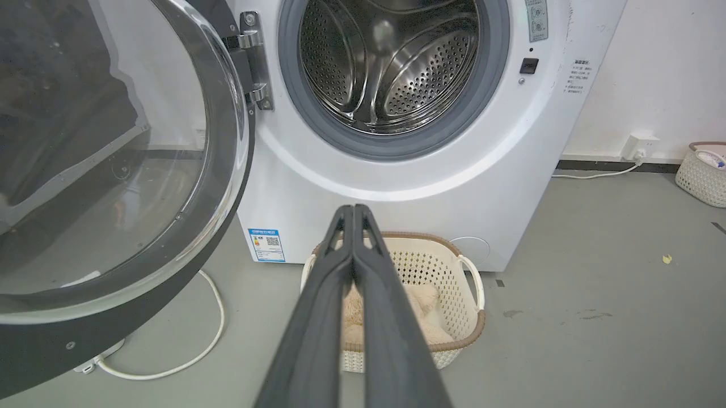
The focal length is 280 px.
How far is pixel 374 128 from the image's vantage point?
52.9cm

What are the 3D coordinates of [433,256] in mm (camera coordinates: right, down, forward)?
(154, 128, 593)

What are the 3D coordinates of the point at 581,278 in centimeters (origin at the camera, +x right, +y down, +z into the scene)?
(55.4, 20.6, 67.7)

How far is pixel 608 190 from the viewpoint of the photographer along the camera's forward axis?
97.2cm

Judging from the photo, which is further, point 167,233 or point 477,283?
point 477,283

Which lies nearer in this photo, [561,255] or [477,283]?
[477,283]

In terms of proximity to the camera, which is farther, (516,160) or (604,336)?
(604,336)

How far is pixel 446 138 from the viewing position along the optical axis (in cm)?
47.9

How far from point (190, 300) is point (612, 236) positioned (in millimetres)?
1155

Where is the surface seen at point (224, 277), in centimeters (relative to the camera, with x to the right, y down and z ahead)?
(-33.8, 20.2, 68.4)

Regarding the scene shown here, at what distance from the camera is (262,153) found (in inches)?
19.57

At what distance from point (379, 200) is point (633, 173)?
1.17m

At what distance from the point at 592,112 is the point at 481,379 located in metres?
0.98

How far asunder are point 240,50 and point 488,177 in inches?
17.61

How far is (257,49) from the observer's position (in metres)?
0.41

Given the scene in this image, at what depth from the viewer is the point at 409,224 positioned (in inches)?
22.77

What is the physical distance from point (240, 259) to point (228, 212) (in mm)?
468

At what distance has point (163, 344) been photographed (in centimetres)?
55.2

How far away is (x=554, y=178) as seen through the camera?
103.8 cm

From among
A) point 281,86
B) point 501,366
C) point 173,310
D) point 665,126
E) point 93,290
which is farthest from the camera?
point 665,126

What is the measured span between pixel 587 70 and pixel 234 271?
0.81m

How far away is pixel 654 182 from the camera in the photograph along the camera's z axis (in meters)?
1.01

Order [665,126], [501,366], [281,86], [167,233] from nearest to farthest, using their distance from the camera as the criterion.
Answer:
[167,233] < [281,86] < [501,366] < [665,126]
